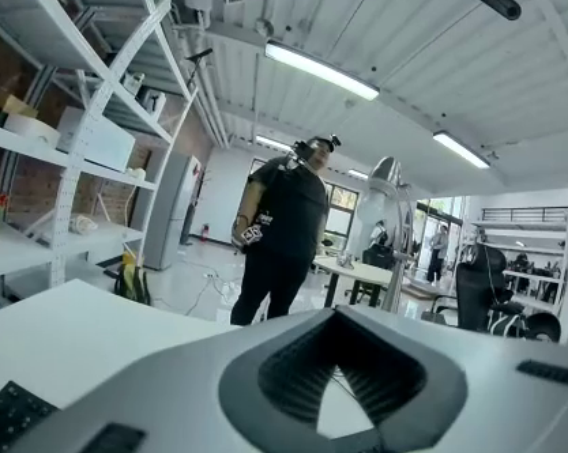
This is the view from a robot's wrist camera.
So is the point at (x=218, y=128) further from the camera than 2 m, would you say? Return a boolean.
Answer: True
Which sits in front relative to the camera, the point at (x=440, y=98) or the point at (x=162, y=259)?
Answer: Of the point at (x=162, y=259) and the point at (x=440, y=98), the one nearer the lens is the point at (x=440, y=98).
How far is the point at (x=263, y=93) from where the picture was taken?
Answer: The distance from the camera to the point at (x=263, y=93) is 3.10 m.
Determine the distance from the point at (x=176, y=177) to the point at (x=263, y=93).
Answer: The direct distance between the point at (x=176, y=177) and the point at (x=263, y=93) works out to 1.94 m.
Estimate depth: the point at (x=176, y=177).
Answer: Relative to the camera, the point at (x=176, y=177) sits at a depth of 2.58 m.
